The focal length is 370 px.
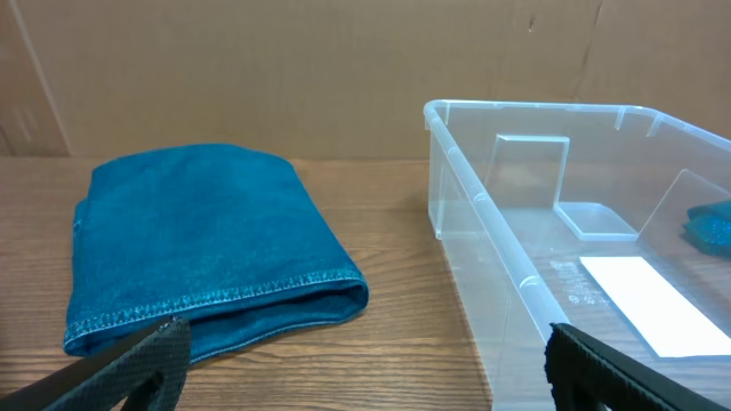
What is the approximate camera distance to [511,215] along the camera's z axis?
1.550ft

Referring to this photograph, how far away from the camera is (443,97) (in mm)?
589

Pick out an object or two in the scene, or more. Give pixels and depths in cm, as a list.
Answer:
- denim (195, 250): 30.4 cm
- label (652, 301): 34.5 cm
- cardboard wall (286, 69): 55.2 cm

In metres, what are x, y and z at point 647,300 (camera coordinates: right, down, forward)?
(0.264, 0.089, 0.346)

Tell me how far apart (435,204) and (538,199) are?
0.16m

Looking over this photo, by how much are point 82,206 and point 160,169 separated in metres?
0.09

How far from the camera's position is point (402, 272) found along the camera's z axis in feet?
1.24

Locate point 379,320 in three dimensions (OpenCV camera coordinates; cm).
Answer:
(1.0, 9.8, 32.1)

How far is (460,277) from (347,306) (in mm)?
102

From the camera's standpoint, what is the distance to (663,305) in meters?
0.34

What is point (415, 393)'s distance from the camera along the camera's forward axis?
26.3 cm

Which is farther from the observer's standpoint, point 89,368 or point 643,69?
point 643,69

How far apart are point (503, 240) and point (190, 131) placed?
0.55 m

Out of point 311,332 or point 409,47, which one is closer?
point 311,332

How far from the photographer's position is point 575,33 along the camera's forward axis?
55.8 cm

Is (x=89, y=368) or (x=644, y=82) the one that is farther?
(x=644, y=82)

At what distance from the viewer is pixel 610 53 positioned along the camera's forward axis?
1.887 ft

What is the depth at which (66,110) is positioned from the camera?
56.3 centimetres
